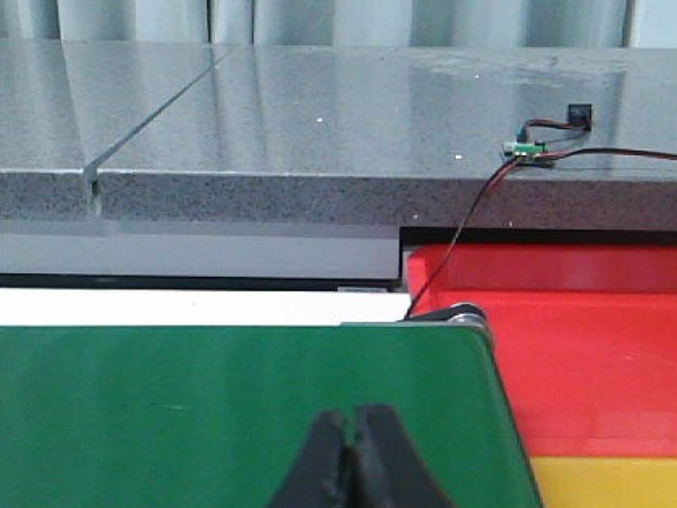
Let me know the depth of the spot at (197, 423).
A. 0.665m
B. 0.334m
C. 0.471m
B.
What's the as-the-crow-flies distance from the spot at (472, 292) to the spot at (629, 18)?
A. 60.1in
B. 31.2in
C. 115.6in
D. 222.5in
B.
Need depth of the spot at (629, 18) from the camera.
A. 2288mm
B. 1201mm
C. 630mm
B.
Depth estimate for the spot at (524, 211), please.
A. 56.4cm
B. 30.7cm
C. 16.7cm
A.
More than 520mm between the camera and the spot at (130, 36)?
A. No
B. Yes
B.
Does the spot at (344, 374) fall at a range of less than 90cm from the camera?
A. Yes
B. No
A.
